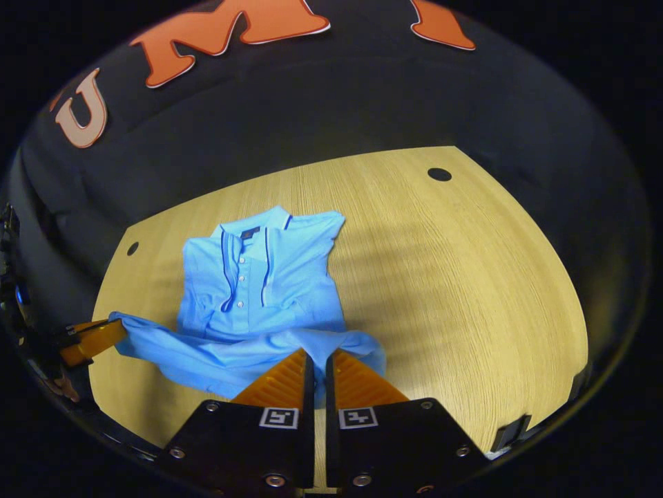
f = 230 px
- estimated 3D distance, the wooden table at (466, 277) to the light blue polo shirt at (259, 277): 0.299 m
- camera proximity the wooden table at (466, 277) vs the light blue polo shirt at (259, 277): the wooden table
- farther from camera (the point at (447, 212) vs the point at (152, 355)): the point at (447, 212)
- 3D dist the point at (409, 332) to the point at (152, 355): 0.277 m
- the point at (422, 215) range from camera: 0.347 m
